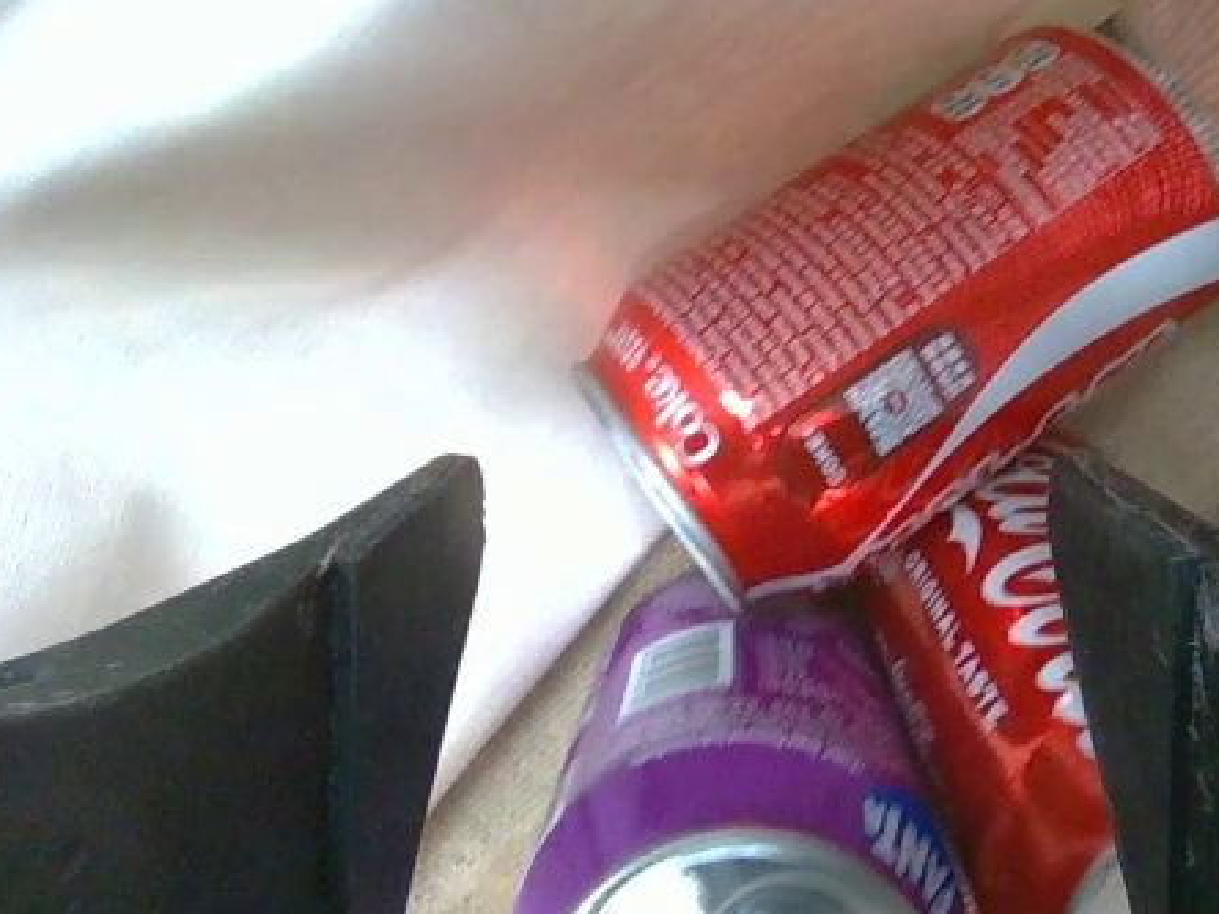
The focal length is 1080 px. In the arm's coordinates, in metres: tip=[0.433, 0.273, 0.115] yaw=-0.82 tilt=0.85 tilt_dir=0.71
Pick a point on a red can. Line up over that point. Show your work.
Red can: pixel (825, 371)
Spot straight below the gripper: (762, 461)
Gap right in the image ≈ 0.009 m
Gap up in the image ≈ 0.013 m
Image right, in the arm's axes = (cos(yaw), sin(yaw)) = (cos(-0.82), sin(-0.82)) = (0.682, -0.731)
Image up, in the arm's axes = (-sin(yaw), cos(yaw)) = (0.731, 0.682)
Move = gap right × image right + gap up × image up = 0.009 × (0.682, -0.731) + 0.013 × (0.731, 0.682) = (0.016, 0.002) m
Goal = tip + move = (0.433, 0.273) + (0.016, 0.002) = (0.449, 0.275) m
Distance to move = √(0.016² + 0.002²) = 0.016 m
Lined up before the move (within 0.02 m)? 0.016 < 0.02, so yes
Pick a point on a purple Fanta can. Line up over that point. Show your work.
Purple Fanta can: pixel (745, 852)
Spot straight below the gripper: (762, 461)
Gap right in the image ≈ -0.004 m
Gap up in the image ≈ -0.045 m
Image right, in the arm's axes = (cos(yaw), sin(yaw)) = (cos(-0.82), sin(-0.82)) = (0.682, -0.731)
Image up, in the arm's axes = (-sin(yaw), cos(yaw)) = (0.731, 0.682)
Move = gap right × image right + gap up × image up = -0.004 × (0.682, -0.731) + (-0.045) × (0.731, 0.682) = (-0.036, -0.028) m
Goal = tip + move = (0.433, 0.273) + (-0.036, -0.028) = (0.397, 0.245) m
Distance to move = √((-0.036)² + (-0.028)²) = 0.046 m
Lined up before the move (within 0.02 m)? 0.046 ≥ 0.02, so no
